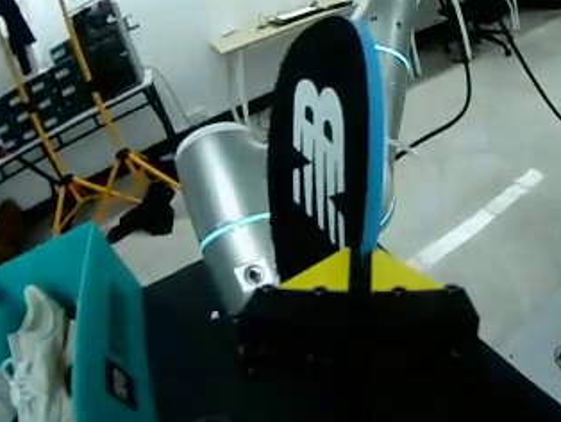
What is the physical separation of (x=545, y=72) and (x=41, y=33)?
151.13 inches

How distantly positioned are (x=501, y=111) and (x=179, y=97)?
8.007ft

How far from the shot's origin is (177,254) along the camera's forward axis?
6.707 ft

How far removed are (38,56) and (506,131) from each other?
312.8 centimetres

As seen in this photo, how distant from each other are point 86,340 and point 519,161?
192.8 cm

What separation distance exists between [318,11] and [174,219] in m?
1.77

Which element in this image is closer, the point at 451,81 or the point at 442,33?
the point at 451,81

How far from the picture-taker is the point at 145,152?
3125 millimetres

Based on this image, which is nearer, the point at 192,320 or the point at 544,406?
the point at 544,406

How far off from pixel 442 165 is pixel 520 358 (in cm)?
120.2

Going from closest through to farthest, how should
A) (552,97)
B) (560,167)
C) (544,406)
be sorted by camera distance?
(544,406)
(560,167)
(552,97)

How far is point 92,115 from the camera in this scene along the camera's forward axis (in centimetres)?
237.2

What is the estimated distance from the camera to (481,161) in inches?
68.97

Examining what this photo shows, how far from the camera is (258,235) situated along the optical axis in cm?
33.4

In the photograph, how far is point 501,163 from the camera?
65.95 inches

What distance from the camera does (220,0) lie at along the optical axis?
2.61 metres

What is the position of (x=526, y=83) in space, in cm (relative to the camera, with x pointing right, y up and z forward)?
(171.9, 83.7, 212.2)

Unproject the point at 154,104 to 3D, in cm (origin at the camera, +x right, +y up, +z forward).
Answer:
(-98.9, 75.4, 270.0)

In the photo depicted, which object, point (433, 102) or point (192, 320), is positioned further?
point (433, 102)

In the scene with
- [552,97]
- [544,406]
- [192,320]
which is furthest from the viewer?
[552,97]

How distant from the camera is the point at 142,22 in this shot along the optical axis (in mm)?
2523

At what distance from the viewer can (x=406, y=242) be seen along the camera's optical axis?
156.8 centimetres

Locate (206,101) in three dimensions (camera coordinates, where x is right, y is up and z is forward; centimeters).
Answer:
(-64.2, 88.8, 303.4)
